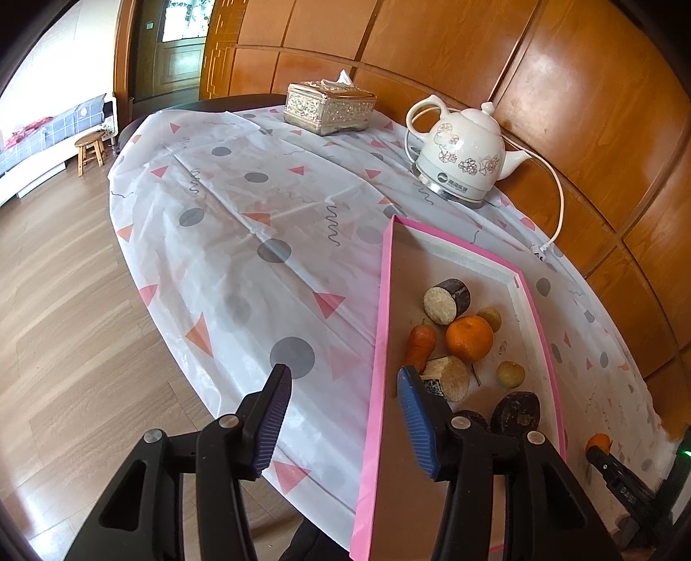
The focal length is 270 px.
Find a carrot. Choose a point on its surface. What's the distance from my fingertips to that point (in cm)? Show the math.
Where the fingertips would meet: at (342, 369), depth ≈ 13.1 cm
Carrot: at (419, 342), depth ≈ 18.9 cm
Ahead = object depth - fingertip depth = 18.9 - 13.1 = 5.8 cm
Right of the fingertips ≈ 5.6 cm
Down from the fingertips ≈ -0.3 cm
Straight-line distance = √(ahead² + right² + down²) = √(5.8² + 5.6² + (-0.3)²) = 8.1 cm
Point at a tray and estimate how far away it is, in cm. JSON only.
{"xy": [380, 345], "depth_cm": 17.6}
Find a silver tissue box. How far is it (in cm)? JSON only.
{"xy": [328, 108], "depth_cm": 40.3}
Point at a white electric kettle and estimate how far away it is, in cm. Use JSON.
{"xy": [460, 157], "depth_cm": 35.3}
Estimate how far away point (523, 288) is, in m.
0.272
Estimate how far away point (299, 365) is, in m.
0.175
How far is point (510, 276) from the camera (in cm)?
29.3
